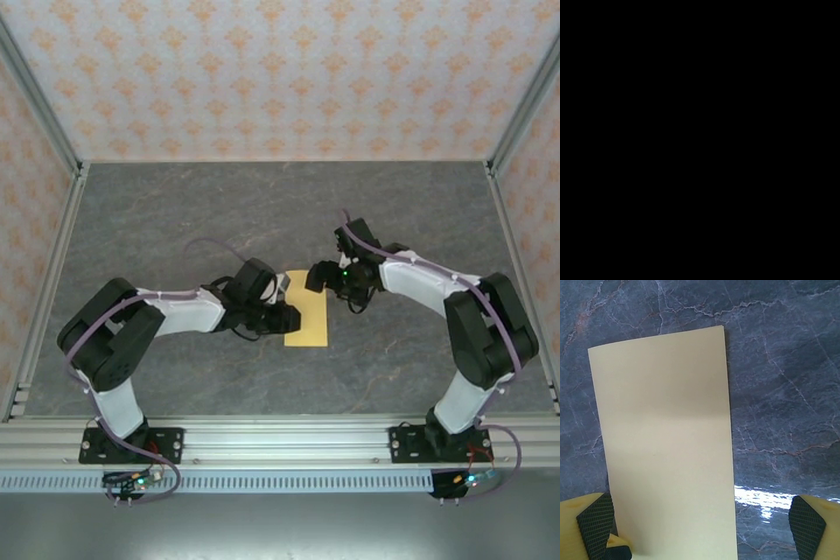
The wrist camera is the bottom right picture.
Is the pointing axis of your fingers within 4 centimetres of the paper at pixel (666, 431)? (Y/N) Y.
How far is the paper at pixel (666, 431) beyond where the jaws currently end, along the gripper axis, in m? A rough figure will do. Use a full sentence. Only counting the approach direction, the paper at pixel (666, 431) is forward of the fingertip plane by 0.05 metres.
